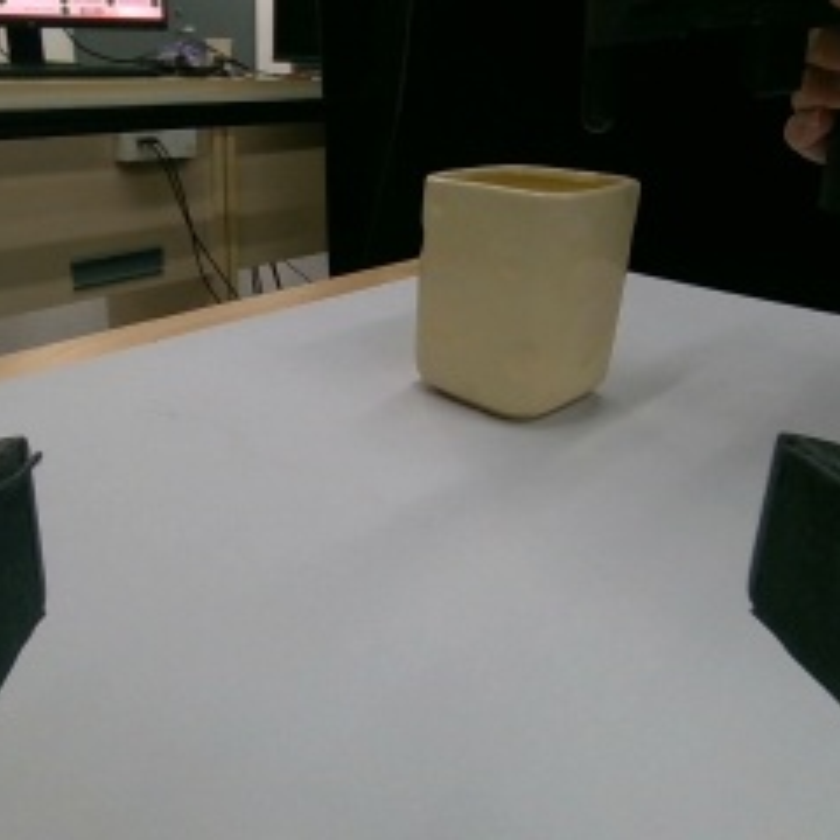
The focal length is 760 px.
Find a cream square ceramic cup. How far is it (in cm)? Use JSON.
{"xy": [526, 253], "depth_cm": 32.6}
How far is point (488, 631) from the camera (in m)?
0.229
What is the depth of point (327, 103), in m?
1.450
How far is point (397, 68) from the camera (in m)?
1.292
